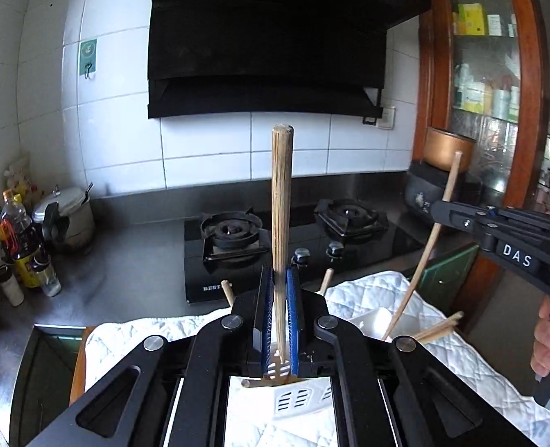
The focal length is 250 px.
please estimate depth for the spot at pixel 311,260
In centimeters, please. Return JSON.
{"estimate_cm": 70.3}
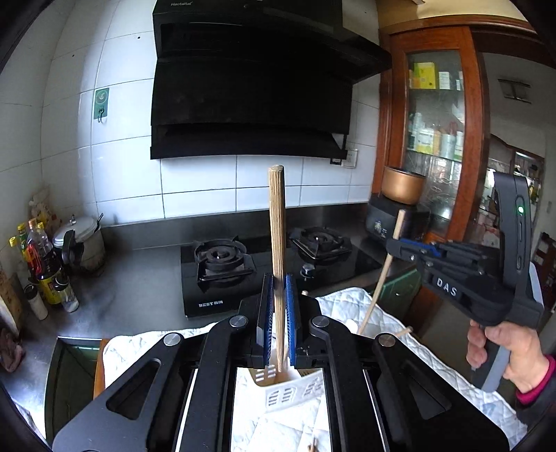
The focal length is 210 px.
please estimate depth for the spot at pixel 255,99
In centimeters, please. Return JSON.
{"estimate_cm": 72.5}
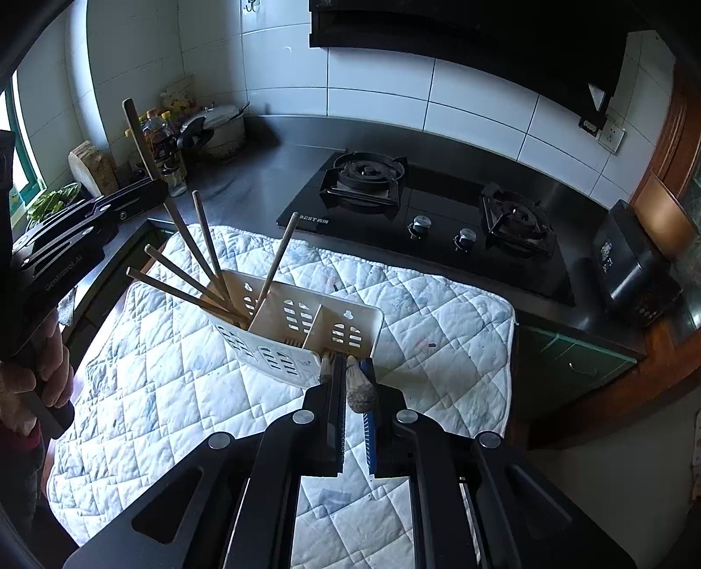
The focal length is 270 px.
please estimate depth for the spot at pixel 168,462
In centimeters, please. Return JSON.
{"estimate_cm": 26.5}
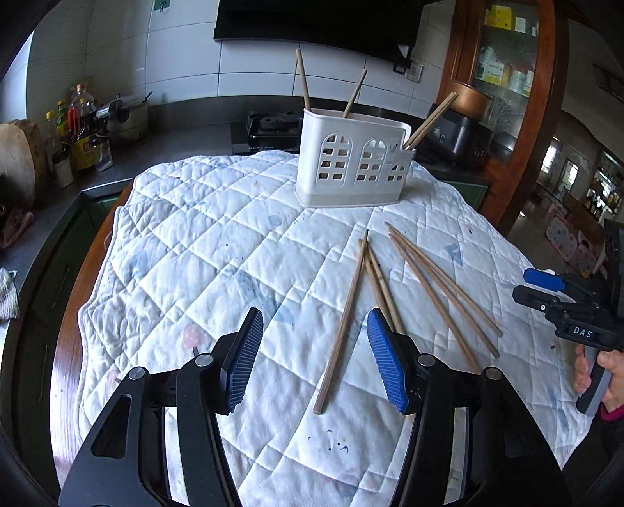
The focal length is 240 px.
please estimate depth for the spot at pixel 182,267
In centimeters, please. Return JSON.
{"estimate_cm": 24.1}
